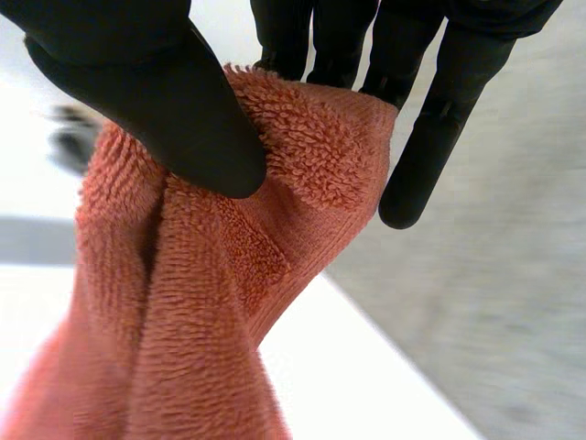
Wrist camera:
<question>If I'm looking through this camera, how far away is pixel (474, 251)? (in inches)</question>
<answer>Depth: 23.5 inches.</answer>
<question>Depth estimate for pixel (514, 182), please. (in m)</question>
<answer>Somewhere near 0.577 meters.</answer>
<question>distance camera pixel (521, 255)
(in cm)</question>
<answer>Pixel (521, 255) sits about 55.7 centimeters away.</answer>
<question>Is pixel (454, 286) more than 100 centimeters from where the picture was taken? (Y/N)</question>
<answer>N</answer>
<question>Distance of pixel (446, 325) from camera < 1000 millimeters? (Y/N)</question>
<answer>Y</answer>
